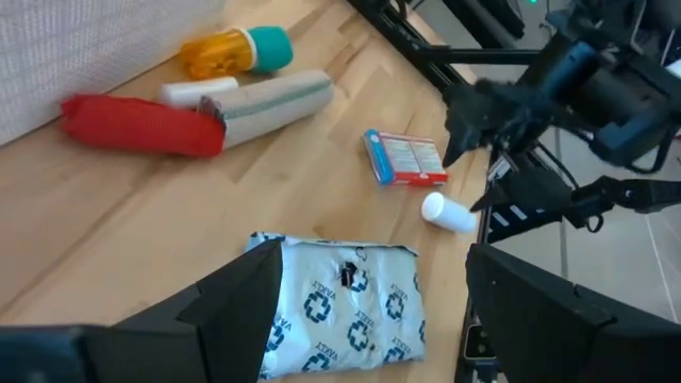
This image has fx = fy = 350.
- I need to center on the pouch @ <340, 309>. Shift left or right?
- Left.
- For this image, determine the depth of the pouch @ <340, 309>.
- 12.3 in.
